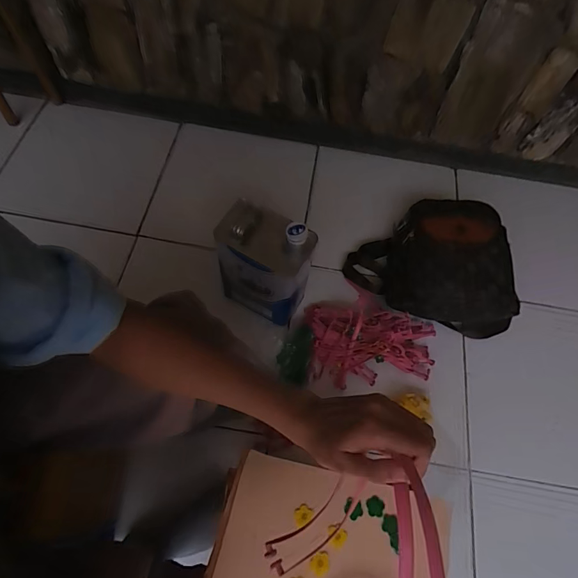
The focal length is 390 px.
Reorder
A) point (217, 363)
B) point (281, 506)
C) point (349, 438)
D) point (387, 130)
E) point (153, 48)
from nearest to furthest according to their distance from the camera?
point (349, 438)
point (217, 363)
point (281, 506)
point (153, 48)
point (387, 130)

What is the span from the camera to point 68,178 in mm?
1174

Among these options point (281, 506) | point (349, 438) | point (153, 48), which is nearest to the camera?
point (349, 438)

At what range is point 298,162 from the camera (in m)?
1.094

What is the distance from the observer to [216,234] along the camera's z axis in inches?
26.48

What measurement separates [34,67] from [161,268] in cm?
60.4

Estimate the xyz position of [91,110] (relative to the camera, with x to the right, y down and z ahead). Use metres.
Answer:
(-0.537, -0.484, 1.050)

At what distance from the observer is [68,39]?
35.93 inches

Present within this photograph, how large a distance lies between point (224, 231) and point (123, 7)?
1.952ft

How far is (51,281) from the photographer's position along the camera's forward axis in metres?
0.284

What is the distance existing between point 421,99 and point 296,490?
89.9 cm

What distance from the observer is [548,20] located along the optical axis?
75.5cm

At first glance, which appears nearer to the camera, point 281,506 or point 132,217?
point 281,506

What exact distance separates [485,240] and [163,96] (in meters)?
0.853

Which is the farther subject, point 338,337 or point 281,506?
point 338,337

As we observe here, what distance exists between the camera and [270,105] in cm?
98.0

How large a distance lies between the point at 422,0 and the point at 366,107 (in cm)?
24.6

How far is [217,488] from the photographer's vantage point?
0.692 m

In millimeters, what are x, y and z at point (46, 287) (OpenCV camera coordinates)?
(-175, -1, 279)

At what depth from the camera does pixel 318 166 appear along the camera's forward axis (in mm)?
1094

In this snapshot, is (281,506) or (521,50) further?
(521,50)

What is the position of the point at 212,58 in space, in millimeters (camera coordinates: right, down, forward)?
(-180, -542, 907)

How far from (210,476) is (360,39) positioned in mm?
940
